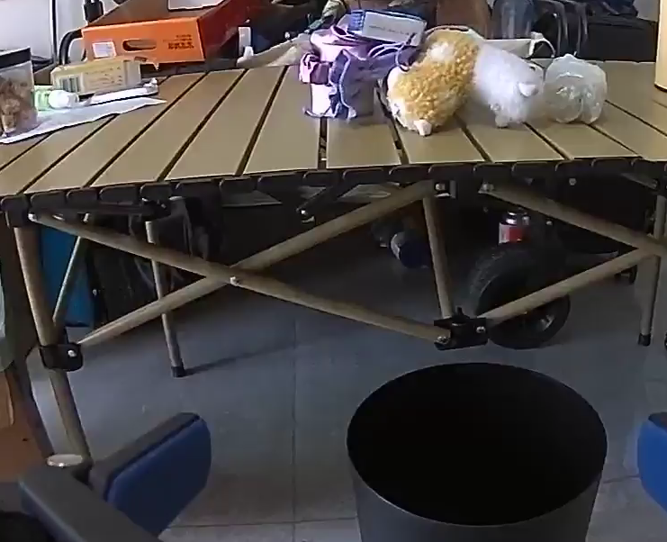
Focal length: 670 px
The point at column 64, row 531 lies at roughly 7.8 cm from the camera.
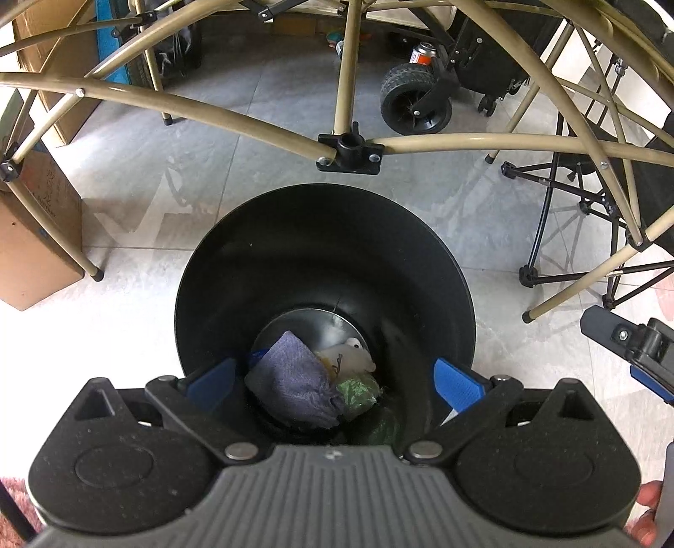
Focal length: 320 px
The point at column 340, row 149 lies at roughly 21.6 cm from the camera.
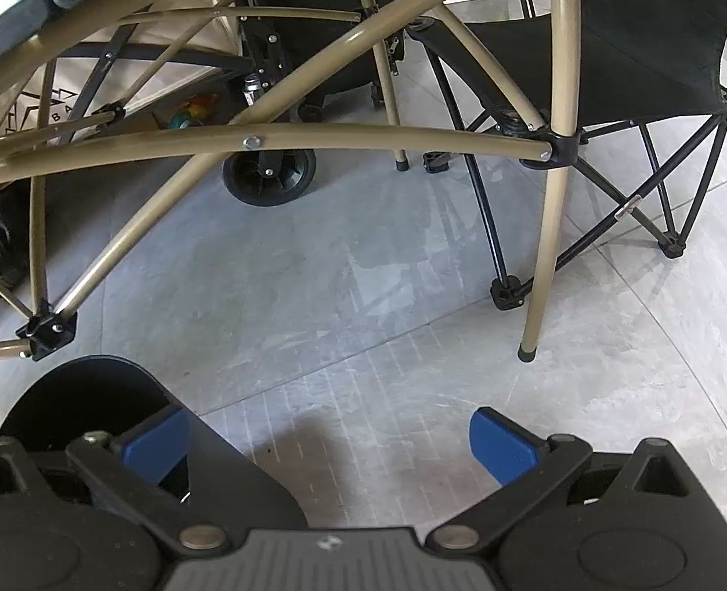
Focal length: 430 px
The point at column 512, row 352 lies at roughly 52.7 cm from the camera.
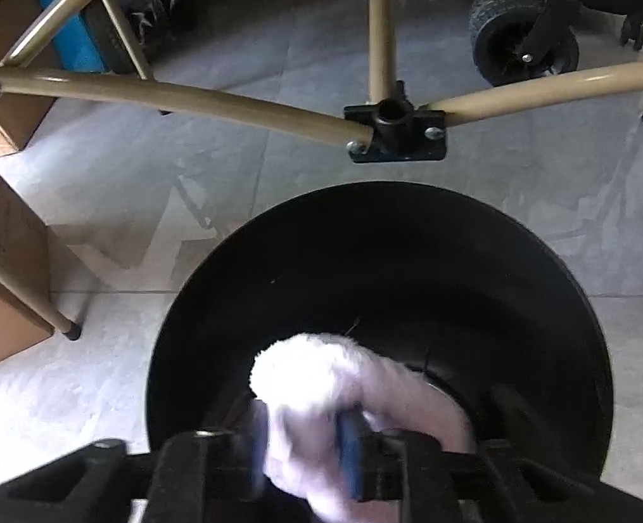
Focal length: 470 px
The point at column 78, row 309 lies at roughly 58.3 cm from the camera.
